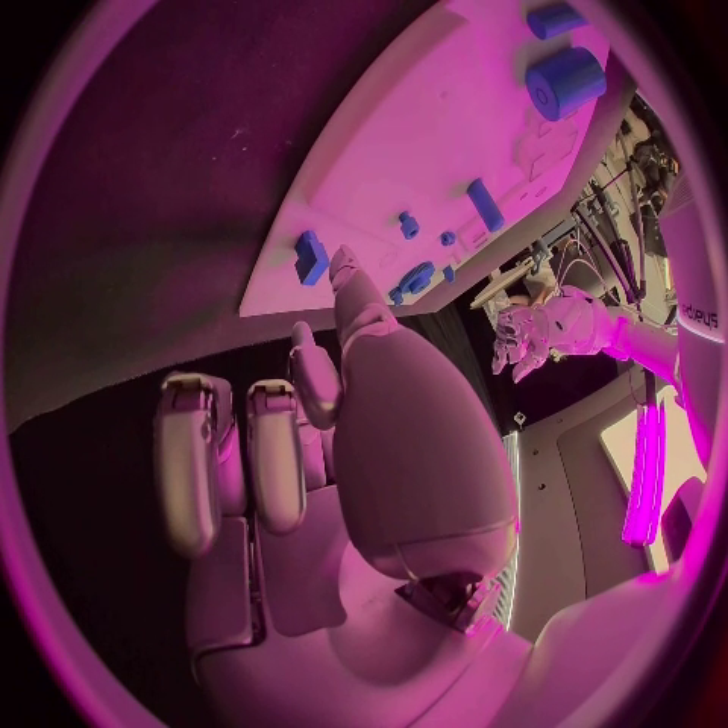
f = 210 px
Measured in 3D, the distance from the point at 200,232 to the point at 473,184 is 20 cm.
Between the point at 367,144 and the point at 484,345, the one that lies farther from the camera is the point at 484,345.
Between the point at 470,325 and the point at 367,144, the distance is 310 cm.
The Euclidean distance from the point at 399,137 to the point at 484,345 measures 312 cm.
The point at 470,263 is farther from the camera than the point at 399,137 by 32 cm.
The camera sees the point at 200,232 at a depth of 9 cm.
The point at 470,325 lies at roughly 269 cm from the camera.
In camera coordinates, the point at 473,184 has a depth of 13 cm.
